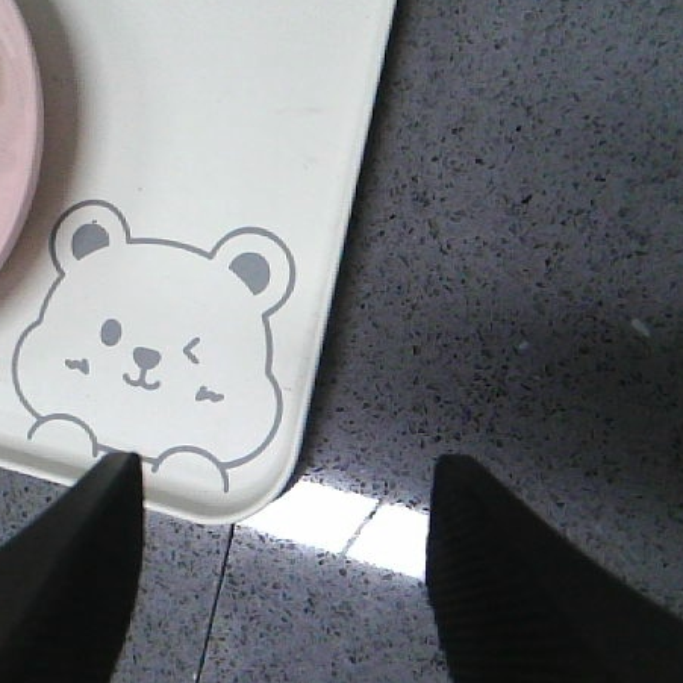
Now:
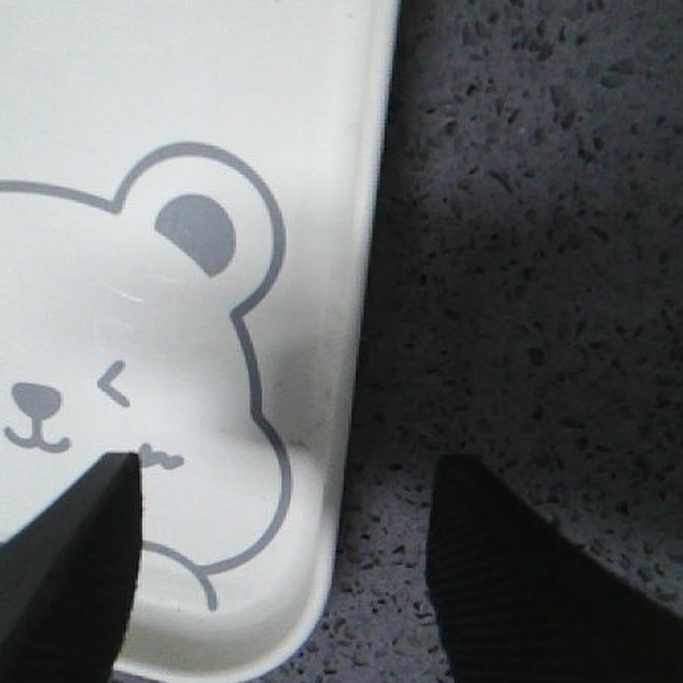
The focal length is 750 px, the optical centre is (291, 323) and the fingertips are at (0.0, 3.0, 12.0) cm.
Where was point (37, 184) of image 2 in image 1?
[171, 241]
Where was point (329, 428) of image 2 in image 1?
[306, 381]
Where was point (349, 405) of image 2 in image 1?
[317, 370]
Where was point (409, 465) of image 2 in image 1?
[347, 408]
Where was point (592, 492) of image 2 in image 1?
[442, 427]
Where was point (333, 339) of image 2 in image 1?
[314, 331]
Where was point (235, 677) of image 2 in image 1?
[234, 518]
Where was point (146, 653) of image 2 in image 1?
[183, 507]
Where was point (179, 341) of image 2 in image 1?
[231, 328]
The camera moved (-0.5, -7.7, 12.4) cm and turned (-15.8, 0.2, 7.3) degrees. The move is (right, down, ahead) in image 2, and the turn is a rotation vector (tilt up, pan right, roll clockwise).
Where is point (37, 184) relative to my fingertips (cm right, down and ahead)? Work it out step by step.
In image 1: (171, 241)
Lens distortion: small
Corrected for the turn = (171, 241) rotated by (15.8, -0.2, -7.3) degrees = (136, 38)
Disparity in y = 38 - 184 = -146 px
Pixels from centre = 38 - 323 = -285 px
Depth = (focal length * move down - pixels from centre * move ahead) / disparity = (750 * (-7.7) - (-285) * 12.4) / (-146) = (-5775 - (-3534)) / (-146) = -2241 / (-146) = 15.3 cm
Right of the camera = (x - centre x) * depth / focal length = (37 - 291) * 15.3 / 750 = -5.2 cm
Down from the camera = (y - centre y) * depth / focal length = (184 - 323) * 15.3 / 750 = -2.8 cm
Offset = (right, down, depth) - fingertips = (-5.2, -2.8, 15.3) - (0.0, 3.0, 12.0) = (-5.2, -5.8, 3.3) cm
Between the fingers? no
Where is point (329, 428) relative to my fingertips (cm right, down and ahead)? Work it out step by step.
In image 1: (306, 381)
Lens distortion: small
Corrected for the turn = (306, 381) rotated by (15.8, -0.2, -7.3) degrees = (298, 170)
Disparity in y = 170 - 428 = -258 px
Pixels from centre = 170 - 323 = -153 px
Depth = (focal length * move down - pixels from centre * move ahead) / disparity = (750 * (-7.7) - (-153) * 12.4) / (-258) = (-5775 - (-1897.2)) / (-258) = -3877.8 / (-258) = 15.0 cm
Right of the camera = (x - centre x) * depth / focal length = (329 - 291) * 15.0 / 750 = 0.8 cm
Down from the camera = (y - centre y) * depth / focal length = (428 - 323) * 15.0 / 750 = 2.1 cm
Offset = (right, down, depth) - fingertips = (0.8, 2.1, 15.0) - (0.0, 3.0, 12.0) = (0.8, -0.9, 3.0) cm
Between the fingers? no
